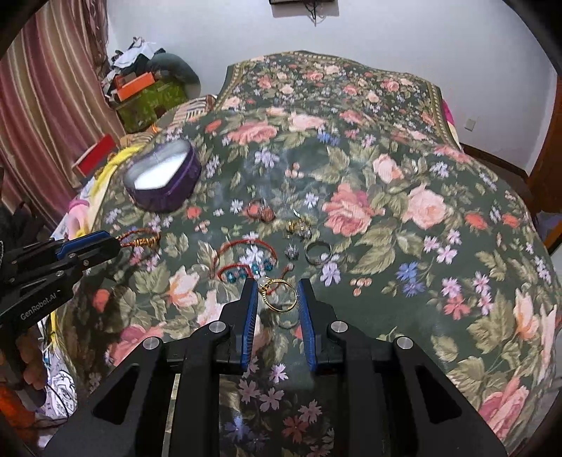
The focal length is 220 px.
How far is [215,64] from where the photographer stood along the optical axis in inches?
47.79

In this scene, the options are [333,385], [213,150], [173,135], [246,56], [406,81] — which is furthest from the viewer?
[246,56]

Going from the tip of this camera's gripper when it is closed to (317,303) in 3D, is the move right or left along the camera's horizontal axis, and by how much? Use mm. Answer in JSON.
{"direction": "right", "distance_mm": 18}

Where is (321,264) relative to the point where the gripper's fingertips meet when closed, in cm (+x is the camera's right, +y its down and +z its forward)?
(3.5, -1.3, 3.2)

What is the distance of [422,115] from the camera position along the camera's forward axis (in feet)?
1.535

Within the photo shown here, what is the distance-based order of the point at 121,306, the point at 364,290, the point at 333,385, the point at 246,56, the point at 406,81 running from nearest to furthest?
the point at 333,385 < the point at 364,290 < the point at 121,306 < the point at 406,81 < the point at 246,56

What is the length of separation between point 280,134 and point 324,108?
0.578 ft

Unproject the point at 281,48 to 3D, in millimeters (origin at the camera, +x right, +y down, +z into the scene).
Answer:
(48, -1206, 1046)

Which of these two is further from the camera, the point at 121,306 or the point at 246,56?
the point at 246,56

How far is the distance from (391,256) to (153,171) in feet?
0.873

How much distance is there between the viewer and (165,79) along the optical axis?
1.164m

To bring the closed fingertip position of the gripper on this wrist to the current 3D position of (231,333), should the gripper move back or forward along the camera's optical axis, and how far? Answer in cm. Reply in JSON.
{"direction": "back", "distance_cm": 5.4}

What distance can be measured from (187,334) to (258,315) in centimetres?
5.5

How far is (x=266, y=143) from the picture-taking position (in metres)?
0.228

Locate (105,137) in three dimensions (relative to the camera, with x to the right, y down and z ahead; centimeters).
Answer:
(-92.6, -52.3, 84.3)

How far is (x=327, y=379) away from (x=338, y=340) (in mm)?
54

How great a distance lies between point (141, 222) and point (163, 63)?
1.569 metres

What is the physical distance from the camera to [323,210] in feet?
0.632

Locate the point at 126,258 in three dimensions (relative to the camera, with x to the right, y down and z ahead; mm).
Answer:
(-146, 26, 179)

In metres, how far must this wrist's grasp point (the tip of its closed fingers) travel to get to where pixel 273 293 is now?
0.025

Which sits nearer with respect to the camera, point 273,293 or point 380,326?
point 380,326

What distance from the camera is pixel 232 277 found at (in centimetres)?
16.2

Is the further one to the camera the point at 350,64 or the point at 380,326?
the point at 350,64

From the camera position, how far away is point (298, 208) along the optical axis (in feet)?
0.657

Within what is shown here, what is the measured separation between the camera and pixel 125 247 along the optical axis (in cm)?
18.5

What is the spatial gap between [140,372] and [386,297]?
0.414 feet

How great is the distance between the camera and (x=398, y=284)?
114mm
